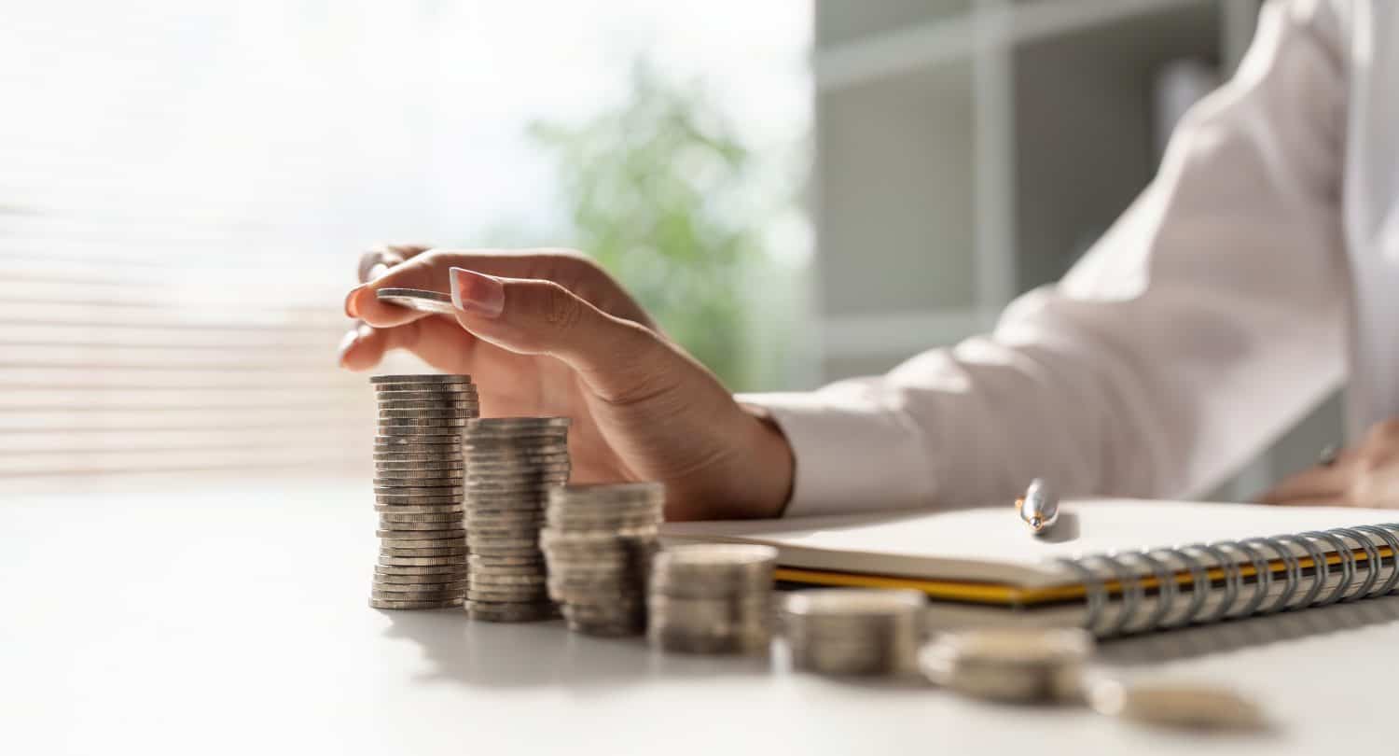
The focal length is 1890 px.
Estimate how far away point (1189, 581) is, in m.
0.344
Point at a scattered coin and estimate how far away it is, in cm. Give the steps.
Location: (1177, 705)
Endpoints: (1087, 694), (1262, 714)
Apparent size = sqrt((1262 - 1087)^2 + (714 - 694)^2) = 176 px
Actual size: about 2.7 cm
Distance = focal length * actual size / apparent size = 1890 * 2.7 / 176 = 29.0 cm
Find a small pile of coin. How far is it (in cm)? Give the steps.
Location: (420, 489)
Endpoints: (417, 607), (422, 377)
Apparent size = sqrt((422 - 417)^2 + (607 - 377)^2) = 230 px
Actual size: about 4.8 cm
Distance = focal length * actual size / apparent size = 1890 * 4.8 / 230 = 39.4 cm
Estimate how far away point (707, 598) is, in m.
0.340
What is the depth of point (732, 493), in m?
0.486
